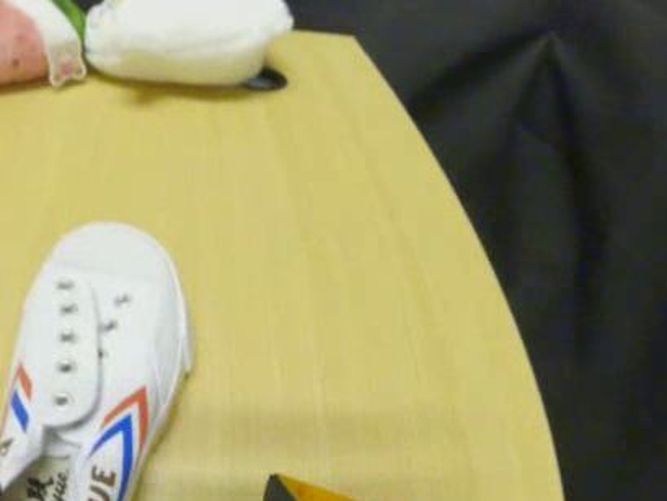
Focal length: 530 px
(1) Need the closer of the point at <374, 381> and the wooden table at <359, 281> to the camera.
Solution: The point at <374, 381>.
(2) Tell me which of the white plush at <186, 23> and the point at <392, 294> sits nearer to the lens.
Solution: The point at <392, 294>.
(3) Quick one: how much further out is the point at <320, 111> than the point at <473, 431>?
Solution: 0.220 m.
